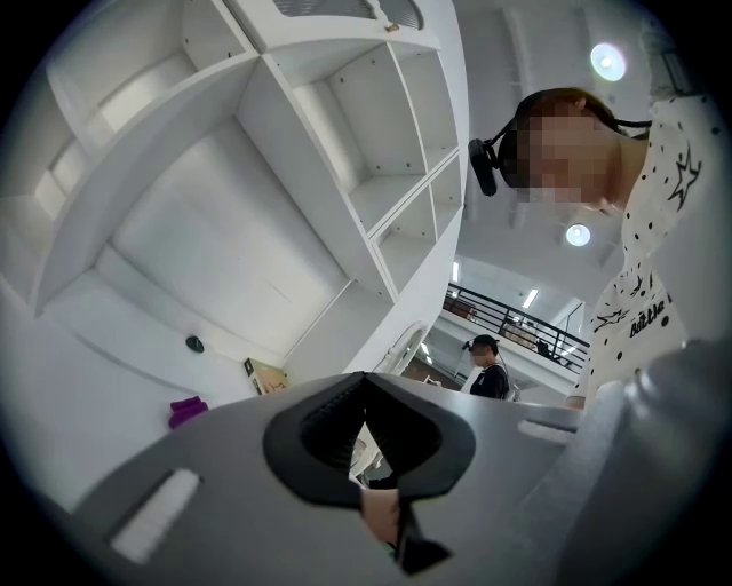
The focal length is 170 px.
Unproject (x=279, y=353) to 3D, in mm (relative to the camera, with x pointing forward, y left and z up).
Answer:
(612, 338, -255)

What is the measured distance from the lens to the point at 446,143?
0.549 m

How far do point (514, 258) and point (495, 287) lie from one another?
1006 mm

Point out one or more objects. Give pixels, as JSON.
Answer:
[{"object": "cloth", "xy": [189, 411]}]

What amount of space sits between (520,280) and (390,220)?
5.194 m

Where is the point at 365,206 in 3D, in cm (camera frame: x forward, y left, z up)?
(46.4, 0.1, 23.4)

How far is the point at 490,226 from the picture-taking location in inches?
152.06

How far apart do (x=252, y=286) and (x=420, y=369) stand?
6.662 metres

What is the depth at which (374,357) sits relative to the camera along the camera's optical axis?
4.031 feet

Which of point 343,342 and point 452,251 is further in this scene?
point 452,251

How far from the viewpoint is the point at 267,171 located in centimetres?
37.2

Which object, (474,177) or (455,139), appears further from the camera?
(474,177)

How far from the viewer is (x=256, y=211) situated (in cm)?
39.9

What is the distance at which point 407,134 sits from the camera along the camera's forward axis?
1.255 ft

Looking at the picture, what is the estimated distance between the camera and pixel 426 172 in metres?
0.451

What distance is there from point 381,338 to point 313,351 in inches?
25.69

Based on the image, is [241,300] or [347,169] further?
[347,169]

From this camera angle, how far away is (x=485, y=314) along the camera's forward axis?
3.674m
